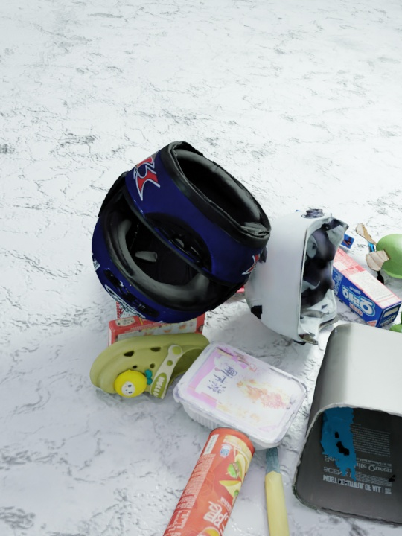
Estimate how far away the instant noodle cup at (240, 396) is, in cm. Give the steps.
Opposite edges: (184, 373), (291, 424)
True size across the line of sight ≈ 17.6 cm
Size in pixels = √((291 - 184)² + (424 - 373)²) = 119 px
Focal length ≈ 680 px
Distance = focal length × true size / size in pixels = 680 × 17.6 / 119 = 100.6 cm
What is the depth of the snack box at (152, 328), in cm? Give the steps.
Opposite edges: (109, 331), (204, 320)
True size across the line of sight ≈ 15.4 cm
Size in pixels = √((204 - 109)² + (331 - 320)²) = 96 px
Distance = focal length × true size / size in pixels = 680 × 15.4 / 96 = 109.1 cm
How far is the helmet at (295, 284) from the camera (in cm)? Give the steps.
Opposite edges: (299, 211), (299, 343)
True size across the line of sight ≈ 22.4 cm
Size in pixels = 343 - 211 = 132 px
Distance = focal length × true size / size in pixels = 680 × 22.4 / 132 = 115.4 cm
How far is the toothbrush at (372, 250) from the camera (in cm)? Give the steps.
Opposite edges: (371, 242), (382, 283)
True size across the line of sight ≈ 8.9 cm
Size in pixels = √((382 - 371)² + (283 - 242)²) = 42 px
Distance = focal length × true size / size in pixels = 680 × 8.9 / 42 = 144.1 cm
